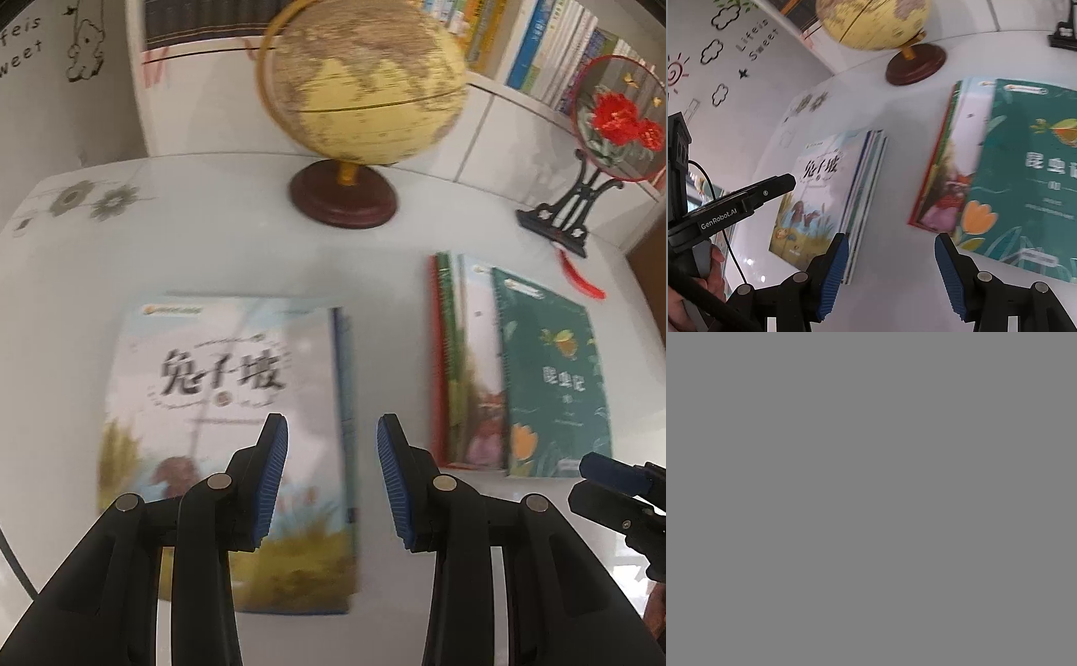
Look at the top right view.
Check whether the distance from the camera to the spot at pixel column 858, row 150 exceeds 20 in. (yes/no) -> no
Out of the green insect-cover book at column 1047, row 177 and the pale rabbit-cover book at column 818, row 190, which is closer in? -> green insect-cover book
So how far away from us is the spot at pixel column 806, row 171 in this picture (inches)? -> 13.4
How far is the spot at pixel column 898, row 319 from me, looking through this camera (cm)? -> 16.9
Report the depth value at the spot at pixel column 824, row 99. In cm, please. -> 55.2
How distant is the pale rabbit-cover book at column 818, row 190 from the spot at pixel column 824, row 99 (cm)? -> 35.1
